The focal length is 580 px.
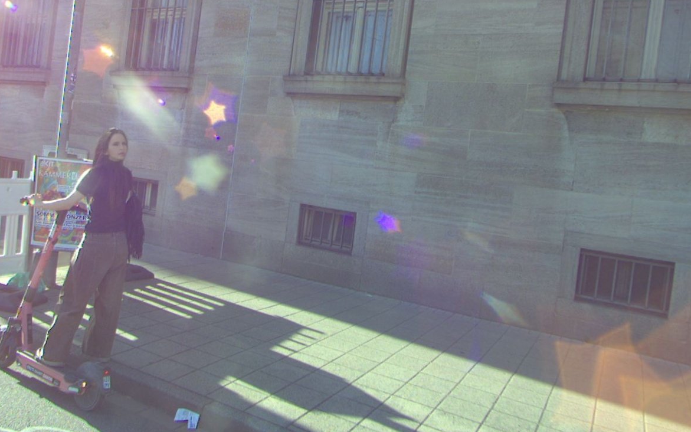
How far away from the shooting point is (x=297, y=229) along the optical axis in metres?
7.80

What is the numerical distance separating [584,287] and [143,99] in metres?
6.68

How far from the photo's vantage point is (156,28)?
9.23 metres

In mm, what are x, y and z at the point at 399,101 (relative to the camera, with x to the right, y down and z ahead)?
(634, -1352, 7181)

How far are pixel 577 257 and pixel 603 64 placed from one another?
203 centimetres

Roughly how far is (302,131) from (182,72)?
229cm

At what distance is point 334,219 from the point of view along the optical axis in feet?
25.4

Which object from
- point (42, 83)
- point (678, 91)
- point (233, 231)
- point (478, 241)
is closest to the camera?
point (678, 91)

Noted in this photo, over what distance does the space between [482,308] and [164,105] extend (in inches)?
215

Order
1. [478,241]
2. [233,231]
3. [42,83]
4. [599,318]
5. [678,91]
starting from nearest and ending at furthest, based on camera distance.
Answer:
[678,91], [599,318], [478,241], [233,231], [42,83]

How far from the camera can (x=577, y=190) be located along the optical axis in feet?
21.1

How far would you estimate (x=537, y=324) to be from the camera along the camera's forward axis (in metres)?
6.57

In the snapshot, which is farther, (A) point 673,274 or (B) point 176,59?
(B) point 176,59

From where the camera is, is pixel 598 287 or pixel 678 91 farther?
pixel 598 287

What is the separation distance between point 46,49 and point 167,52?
2.65m

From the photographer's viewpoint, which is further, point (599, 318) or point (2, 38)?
point (2, 38)

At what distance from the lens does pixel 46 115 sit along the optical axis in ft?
32.4

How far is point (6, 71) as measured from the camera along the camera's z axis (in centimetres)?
1022

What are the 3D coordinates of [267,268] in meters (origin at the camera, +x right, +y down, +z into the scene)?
(-1.08, 0.68, 7.92)

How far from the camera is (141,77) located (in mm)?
8793

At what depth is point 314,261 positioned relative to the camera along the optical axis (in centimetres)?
766

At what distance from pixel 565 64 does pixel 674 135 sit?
1226 mm

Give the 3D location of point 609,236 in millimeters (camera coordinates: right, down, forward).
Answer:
(2651, 182, 6333)
